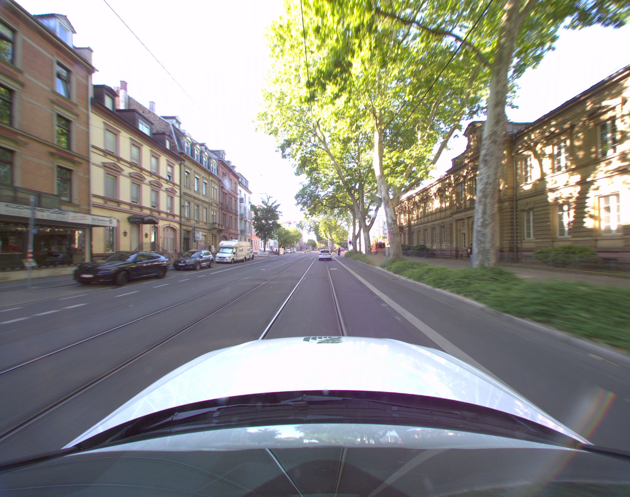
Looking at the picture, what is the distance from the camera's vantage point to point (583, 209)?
46.7ft

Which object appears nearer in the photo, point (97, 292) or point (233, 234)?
point (97, 292)

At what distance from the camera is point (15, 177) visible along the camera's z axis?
12.8 meters

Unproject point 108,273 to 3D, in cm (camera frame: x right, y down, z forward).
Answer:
(-1011, 126, 1131)

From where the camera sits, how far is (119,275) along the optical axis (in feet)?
38.2

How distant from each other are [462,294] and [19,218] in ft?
71.3

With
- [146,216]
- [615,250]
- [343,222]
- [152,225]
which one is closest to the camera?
[615,250]

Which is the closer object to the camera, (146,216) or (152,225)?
(146,216)

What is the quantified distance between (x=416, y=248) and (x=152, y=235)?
31.5 metres

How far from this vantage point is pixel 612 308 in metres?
3.93

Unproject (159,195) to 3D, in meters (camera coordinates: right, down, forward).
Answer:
(-16.58, -5.26, 24.41)

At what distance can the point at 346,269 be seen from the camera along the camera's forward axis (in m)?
17.1

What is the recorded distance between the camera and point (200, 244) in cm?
3313

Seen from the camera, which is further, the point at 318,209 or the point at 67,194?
the point at 318,209

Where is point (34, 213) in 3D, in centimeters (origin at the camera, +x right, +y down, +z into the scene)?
(-1459, -171, 1207)

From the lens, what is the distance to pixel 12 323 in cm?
535

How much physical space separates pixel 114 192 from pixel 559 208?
3346cm

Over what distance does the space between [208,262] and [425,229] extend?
101 ft

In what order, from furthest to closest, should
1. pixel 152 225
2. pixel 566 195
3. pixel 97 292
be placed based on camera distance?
pixel 152 225 → pixel 566 195 → pixel 97 292

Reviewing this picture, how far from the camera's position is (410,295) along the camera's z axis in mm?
7551

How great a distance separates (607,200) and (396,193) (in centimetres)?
1220

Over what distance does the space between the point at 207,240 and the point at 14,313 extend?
29643mm

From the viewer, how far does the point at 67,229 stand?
15.4m
